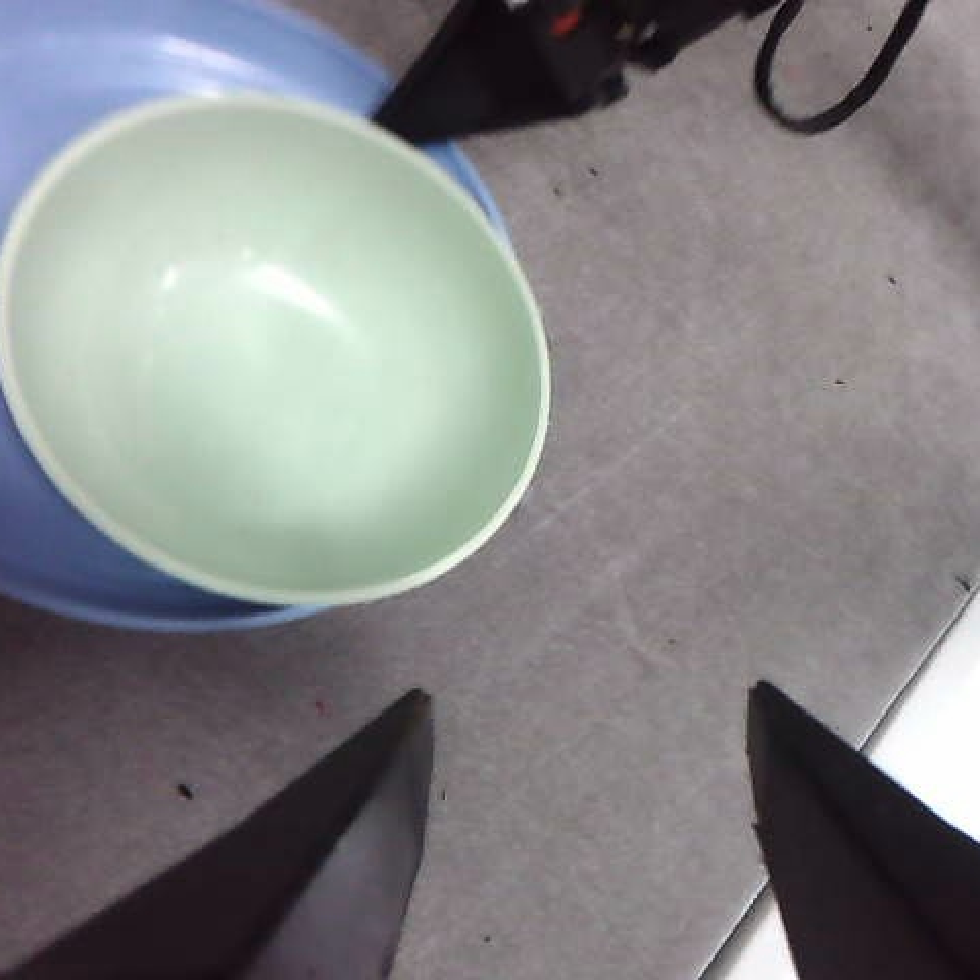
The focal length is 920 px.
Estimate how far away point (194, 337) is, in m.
0.277
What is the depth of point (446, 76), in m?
0.298
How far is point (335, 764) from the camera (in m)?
0.099
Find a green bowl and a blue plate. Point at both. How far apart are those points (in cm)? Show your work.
Green bowl: pixel (272, 341), depth ≈ 28.8 cm
Blue plate: pixel (27, 72), depth ≈ 26.9 cm
Offset across the image ≈ 9.9 cm
Depth offset = 28.8 - 26.9 = 1.9 cm
Distance = √(offset across the image² + depth offset²) = √(9.9² + 1.9²) = 10.1 cm
